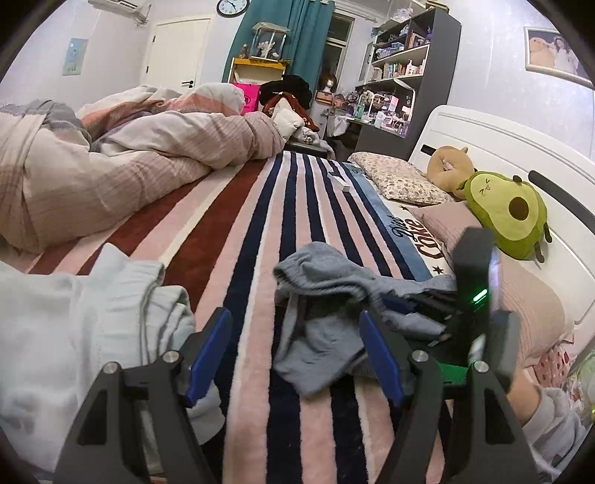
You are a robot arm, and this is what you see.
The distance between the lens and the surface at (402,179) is 900 mm.
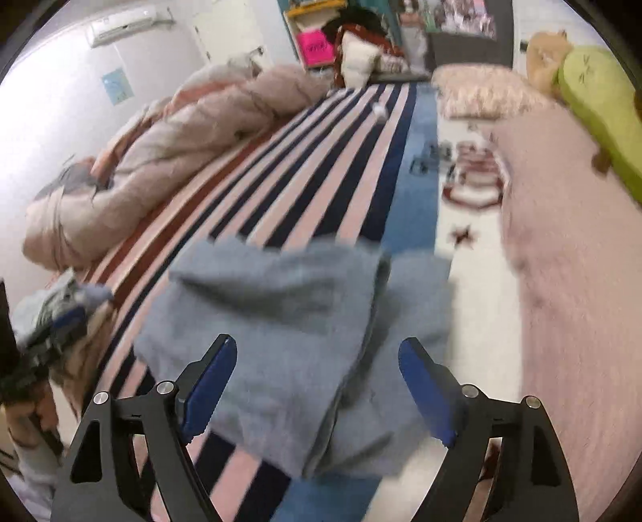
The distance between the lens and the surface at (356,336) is 168 mm.
